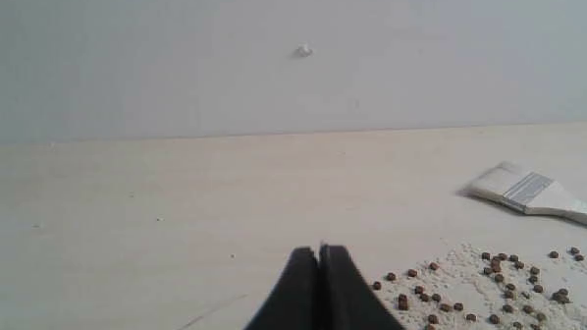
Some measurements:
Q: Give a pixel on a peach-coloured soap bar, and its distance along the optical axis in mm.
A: Not in this picture
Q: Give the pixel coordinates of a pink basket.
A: No pink basket in this image
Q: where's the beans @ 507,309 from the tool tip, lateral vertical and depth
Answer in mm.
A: 162 right / 194 down / 235 forward
